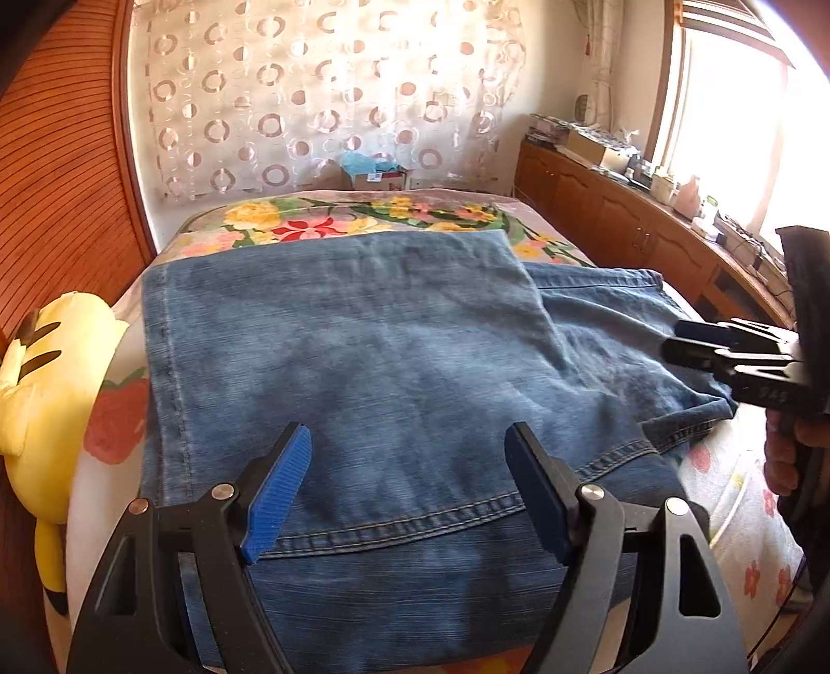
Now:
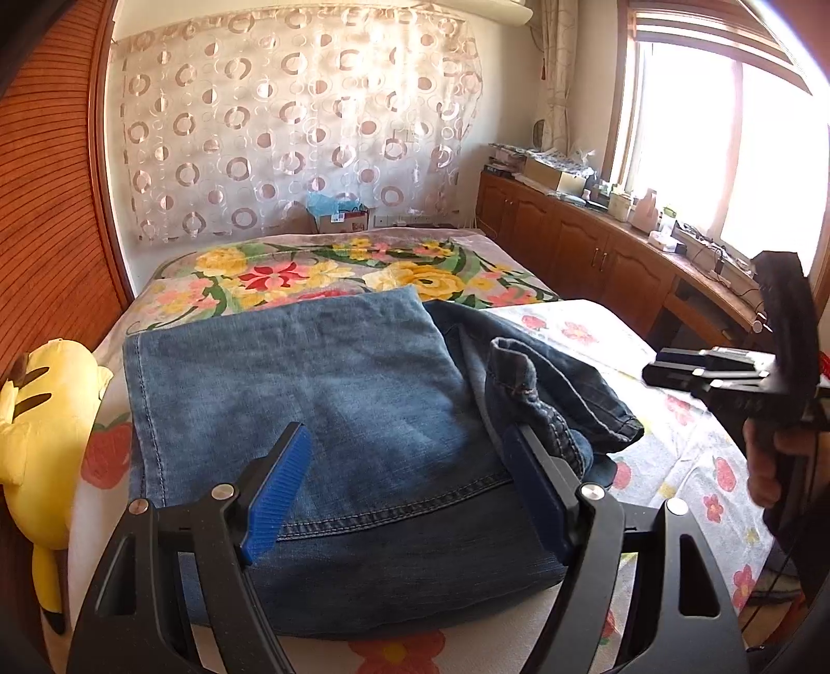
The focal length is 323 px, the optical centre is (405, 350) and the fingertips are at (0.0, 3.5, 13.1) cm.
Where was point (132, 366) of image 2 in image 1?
[152, 302]
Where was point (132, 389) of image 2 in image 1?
[151, 331]
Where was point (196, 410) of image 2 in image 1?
[239, 361]
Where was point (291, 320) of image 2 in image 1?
[370, 252]
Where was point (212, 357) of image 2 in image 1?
[263, 292]
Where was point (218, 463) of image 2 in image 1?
[268, 433]
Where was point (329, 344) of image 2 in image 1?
[415, 285]
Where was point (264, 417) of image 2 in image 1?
[334, 372]
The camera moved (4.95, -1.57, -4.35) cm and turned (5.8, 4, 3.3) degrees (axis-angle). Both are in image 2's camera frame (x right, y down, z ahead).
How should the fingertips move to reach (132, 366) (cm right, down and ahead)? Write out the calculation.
Same point in image 1: (152, 302)
Lens distortion: too large to triangulate
Depth by eye ~ 16.7 cm
Right of the camera ~ -19.5 cm
Down from the camera ~ 1.2 cm
From the fingertips = (right, down, depth) - fingertips = (-19.5, 1.2, 16.7) - (0.0, 3.5, 13.1) = (-19.5, -2.3, 3.6) cm
Between the fingers? no
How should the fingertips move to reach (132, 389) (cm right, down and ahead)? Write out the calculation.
Same point in image 1: (151, 331)
Lens distortion: too large to triangulate
Depth by eye ~ 16.3 cm
Right of the camera ~ -19.1 cm
Down from the camera ~ 2.7 cm
From the fingertips = (right, down, depth) - fingertips = (-19.1, 2.7, 16.3) - (0.0, 3.5, 13.1) = (-19.1, -0.8, 3.2) cm
Between the fingers? no
